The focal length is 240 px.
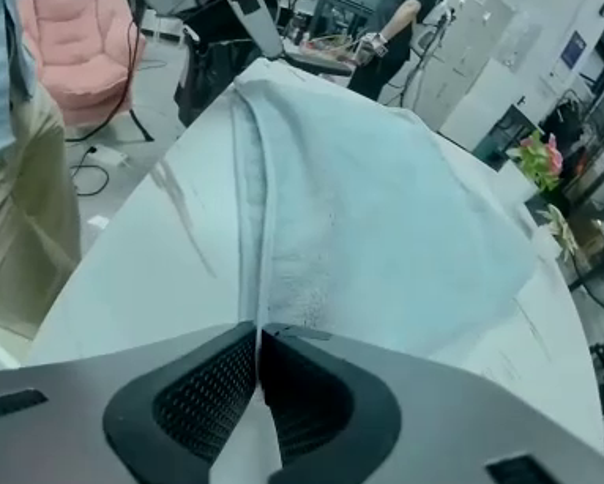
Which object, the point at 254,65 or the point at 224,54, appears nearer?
the point at 254,65

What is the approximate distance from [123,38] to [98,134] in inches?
22.75

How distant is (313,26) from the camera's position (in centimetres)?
221.2

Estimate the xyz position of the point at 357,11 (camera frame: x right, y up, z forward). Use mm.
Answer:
(780, 2657, 2069)

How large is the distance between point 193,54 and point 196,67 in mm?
49

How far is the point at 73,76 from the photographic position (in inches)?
23.93

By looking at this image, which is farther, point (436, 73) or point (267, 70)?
point (436, 73)

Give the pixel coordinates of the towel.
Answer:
(387, 210)

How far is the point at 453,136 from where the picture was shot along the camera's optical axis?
2418 mm

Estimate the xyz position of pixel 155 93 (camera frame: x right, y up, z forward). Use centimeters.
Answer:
(-108.5, 111.0, 136.2)

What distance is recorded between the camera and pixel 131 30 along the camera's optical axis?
65.2 centimetres

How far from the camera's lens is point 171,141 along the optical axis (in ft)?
3.861

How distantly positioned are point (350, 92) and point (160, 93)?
1718 millimetres

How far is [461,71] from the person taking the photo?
189.0cm

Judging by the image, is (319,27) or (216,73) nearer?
(216,73)

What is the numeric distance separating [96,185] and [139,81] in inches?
48.08

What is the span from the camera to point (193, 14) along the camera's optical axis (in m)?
0.177

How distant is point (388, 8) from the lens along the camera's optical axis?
3.124 ft
